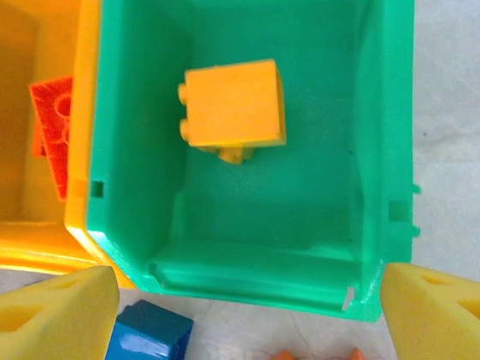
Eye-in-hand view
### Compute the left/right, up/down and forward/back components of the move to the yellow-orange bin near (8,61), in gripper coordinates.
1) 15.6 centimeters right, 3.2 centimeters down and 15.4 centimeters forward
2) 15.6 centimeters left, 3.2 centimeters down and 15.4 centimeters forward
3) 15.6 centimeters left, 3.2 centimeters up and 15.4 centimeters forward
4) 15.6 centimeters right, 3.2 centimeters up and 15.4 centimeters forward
3) 15.6 centimeters left, 3.2 centimeters up and 15.4 centimeters forward

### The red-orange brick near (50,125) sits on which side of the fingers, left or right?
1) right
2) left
2) left

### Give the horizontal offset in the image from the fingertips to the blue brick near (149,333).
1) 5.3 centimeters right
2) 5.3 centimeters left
2) 5.3 centimeters left

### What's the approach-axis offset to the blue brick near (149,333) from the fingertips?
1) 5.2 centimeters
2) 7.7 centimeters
1) 5.2 centimeters

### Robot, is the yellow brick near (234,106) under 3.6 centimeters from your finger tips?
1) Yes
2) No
2) No

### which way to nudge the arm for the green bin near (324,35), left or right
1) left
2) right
2) right

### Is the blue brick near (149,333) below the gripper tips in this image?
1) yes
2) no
1) yes

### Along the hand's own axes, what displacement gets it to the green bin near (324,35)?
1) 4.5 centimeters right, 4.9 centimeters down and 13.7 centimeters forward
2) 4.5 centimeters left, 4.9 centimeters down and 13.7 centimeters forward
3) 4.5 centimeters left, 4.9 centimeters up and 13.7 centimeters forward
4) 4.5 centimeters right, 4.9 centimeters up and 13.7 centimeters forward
4) 4.5 centimeters right, 4.9 centimeters up and 13.7 centimeters forward

